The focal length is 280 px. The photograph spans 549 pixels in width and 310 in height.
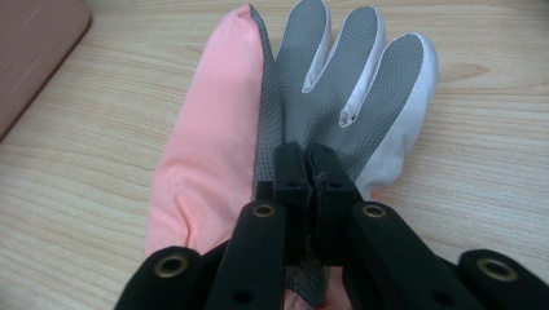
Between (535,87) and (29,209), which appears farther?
(29,209)

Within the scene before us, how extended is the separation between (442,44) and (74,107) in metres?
0.25

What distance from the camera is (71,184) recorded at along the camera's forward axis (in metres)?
0.17

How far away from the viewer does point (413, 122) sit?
0.10 m

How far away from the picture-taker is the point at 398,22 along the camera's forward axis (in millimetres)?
175

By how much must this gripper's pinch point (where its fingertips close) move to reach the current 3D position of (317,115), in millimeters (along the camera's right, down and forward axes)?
(10, -25, 7)

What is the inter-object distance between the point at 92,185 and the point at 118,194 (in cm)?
2.2

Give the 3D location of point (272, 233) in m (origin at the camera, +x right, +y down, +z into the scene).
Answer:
(0.000, 0.018, 0.064)

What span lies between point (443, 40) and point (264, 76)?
0.11 m

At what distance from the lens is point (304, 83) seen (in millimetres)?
133

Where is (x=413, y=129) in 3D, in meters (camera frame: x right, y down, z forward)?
(0.050, -0.009, 0.100)

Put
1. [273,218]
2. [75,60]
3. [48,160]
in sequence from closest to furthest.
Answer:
1. [273,218]
2. [48,160]
3. [75,60]

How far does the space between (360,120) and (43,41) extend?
252 mm

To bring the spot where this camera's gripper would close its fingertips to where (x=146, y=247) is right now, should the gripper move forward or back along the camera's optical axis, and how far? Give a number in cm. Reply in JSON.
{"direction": "forward", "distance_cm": 2.3}

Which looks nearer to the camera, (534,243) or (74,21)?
(534,243)

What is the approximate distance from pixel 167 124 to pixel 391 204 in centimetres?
13.8

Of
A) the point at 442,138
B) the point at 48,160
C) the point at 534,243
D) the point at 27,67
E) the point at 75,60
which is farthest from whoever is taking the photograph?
the point at 75,60

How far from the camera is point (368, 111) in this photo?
0.350 ft

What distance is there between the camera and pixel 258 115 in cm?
12.1

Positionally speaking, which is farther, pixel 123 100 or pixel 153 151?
pixel 123 100

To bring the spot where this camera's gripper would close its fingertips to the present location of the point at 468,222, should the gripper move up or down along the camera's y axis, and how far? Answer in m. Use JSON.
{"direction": "down", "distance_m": 0.020}

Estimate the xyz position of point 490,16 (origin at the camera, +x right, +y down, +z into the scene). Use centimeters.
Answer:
(12.5, -8.1, 16.1)

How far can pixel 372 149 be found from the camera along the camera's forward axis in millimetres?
98

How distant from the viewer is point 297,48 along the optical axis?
143 mm

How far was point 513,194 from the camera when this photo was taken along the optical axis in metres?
0.12

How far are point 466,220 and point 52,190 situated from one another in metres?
0.23

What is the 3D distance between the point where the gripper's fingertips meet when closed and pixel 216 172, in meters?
0.04
